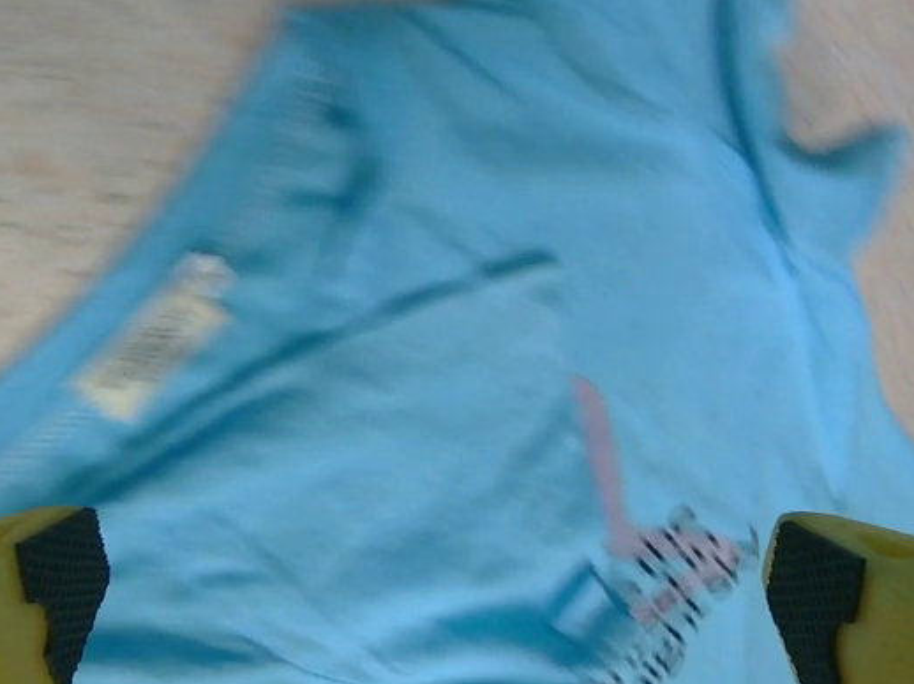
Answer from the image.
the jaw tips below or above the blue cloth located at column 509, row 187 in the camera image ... below
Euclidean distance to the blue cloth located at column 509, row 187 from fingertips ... 160 mm
